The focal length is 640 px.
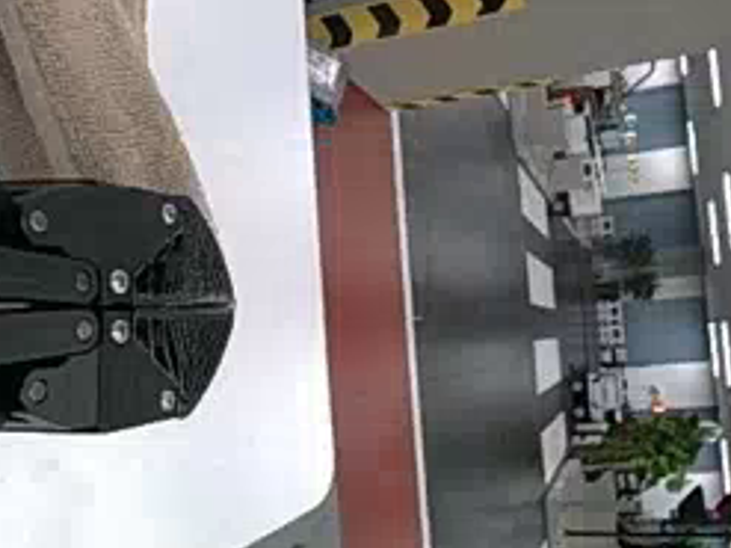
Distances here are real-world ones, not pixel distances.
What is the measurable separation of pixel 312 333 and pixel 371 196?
2.405 m

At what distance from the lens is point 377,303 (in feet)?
9.348

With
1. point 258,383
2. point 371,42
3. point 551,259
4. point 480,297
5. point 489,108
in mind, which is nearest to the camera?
point 258,383

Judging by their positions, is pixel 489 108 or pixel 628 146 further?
pixel 628 146

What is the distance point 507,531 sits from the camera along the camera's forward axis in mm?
4553

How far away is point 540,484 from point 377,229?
13.262 ft

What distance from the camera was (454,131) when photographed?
4383 millimetres

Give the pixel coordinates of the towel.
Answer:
[78, 69]

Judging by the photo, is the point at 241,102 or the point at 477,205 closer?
the point at 241,102

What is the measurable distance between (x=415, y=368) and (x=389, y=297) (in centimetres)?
44.4

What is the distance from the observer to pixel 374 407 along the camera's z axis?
106.22 inches

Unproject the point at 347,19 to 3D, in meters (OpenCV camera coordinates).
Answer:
(-0.055, -0.910, 2.363)

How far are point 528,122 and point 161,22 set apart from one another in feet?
22.787

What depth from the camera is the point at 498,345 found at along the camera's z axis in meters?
4.961

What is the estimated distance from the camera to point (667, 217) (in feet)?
33.160

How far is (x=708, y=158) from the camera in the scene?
9098 millimetres

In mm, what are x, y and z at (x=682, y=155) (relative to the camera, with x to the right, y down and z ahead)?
(5164, -1945, 9995)

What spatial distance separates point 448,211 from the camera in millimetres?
4051
